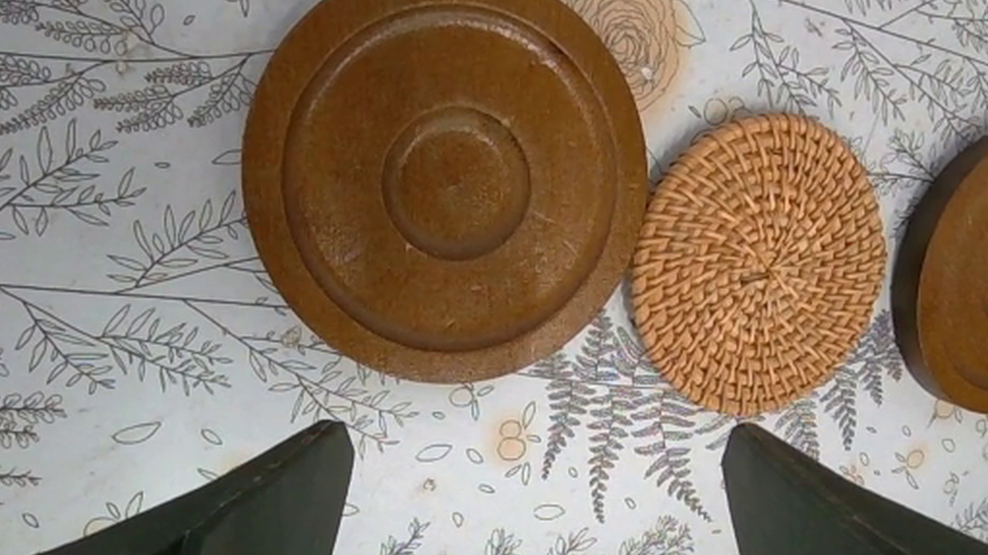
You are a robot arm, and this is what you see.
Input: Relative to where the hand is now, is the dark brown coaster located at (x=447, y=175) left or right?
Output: left
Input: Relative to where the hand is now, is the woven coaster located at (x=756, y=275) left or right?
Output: right
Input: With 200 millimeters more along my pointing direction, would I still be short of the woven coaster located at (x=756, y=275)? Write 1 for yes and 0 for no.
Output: 0
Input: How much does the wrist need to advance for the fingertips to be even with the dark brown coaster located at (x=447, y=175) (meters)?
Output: ~0.084 meters
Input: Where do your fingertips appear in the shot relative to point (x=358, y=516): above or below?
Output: above
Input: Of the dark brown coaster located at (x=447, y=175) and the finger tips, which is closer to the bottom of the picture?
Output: the finger tips
